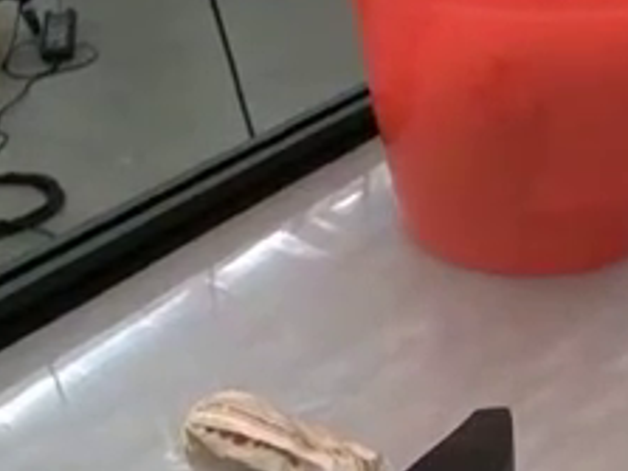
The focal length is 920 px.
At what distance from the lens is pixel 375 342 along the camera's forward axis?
33.7 centimetres

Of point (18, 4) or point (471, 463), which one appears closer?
point (471, 463)

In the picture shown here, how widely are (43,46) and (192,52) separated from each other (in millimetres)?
433

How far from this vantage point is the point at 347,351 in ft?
1.104

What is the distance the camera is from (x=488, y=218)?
0.346 m

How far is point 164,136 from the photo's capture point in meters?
2.405

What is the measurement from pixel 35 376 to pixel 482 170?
174 millimetres

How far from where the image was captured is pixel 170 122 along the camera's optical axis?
248.1 centimetres

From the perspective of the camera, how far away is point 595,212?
34.2 cm

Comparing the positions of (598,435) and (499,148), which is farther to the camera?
(499,148)

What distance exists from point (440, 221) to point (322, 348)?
7.0 cm

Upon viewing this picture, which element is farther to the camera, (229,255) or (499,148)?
(229,255)

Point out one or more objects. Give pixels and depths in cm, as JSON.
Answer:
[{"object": "orange bucket", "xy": [539, 54], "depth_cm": 29.2}]

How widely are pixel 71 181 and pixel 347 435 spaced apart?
203.2 cm

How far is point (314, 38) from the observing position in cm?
283.5

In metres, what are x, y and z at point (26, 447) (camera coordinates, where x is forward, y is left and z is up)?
(0.316, 0.090, -0.069)

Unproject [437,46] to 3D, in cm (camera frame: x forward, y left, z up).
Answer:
(30.2, -4.1, 6.2)

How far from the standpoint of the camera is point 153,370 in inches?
13.44
